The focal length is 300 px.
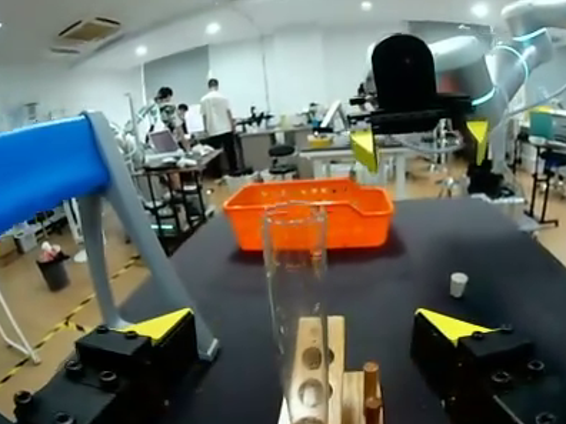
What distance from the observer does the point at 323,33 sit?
4571 mm

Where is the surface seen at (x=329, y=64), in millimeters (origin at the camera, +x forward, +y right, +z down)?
(4745, 773, -2530)

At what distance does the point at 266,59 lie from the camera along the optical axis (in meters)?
4.968

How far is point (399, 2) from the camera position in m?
3.341

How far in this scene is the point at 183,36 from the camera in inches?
164.62

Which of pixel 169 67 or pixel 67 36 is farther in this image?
pixel 169 67

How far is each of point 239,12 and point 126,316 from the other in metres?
4.317

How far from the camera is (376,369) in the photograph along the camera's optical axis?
0.588 feet

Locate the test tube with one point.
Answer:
[298,276]

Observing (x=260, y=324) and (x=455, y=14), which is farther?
(x=455, y=14)

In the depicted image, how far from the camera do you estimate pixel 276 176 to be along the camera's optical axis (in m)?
3.583

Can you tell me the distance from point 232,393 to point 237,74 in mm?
5631

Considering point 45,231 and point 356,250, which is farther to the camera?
point 45,231

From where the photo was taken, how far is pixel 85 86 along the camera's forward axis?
4.095m

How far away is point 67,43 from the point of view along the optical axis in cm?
292.7

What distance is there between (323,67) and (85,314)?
4865 mm

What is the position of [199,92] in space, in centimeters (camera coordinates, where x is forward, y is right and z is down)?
(536.2, -163.1, -228.5)

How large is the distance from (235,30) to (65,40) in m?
2.761
